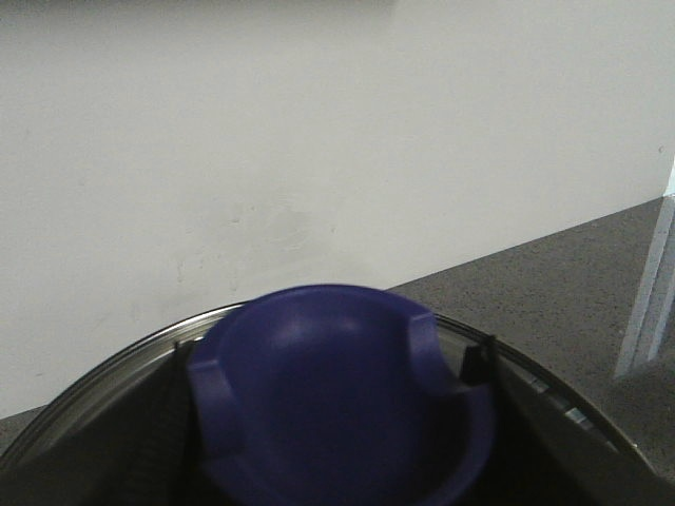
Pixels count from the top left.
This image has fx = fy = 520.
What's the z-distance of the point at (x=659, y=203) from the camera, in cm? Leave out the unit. 61.7
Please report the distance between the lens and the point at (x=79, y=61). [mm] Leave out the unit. 295
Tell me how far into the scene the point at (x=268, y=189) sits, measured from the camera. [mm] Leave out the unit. 382
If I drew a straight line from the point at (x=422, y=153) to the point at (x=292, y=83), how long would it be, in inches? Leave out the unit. 5.2
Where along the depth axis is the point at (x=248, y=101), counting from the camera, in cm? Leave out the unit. 35.0
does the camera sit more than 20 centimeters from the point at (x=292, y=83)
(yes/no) Yes
